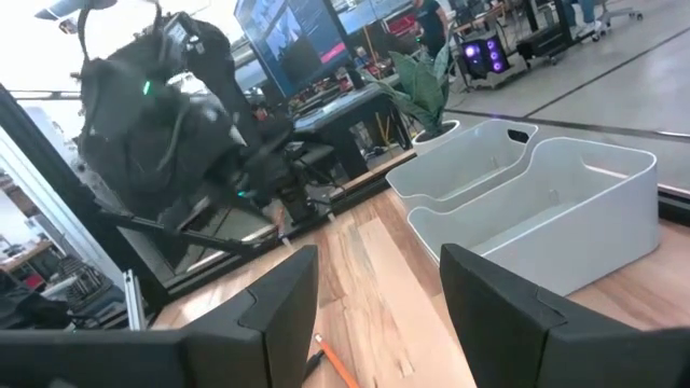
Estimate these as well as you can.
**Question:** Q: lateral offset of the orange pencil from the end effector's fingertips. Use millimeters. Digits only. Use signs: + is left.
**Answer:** 18

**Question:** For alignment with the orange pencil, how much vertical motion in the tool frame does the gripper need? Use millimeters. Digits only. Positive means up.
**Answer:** -234

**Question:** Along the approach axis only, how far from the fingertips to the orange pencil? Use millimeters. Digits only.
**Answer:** 179

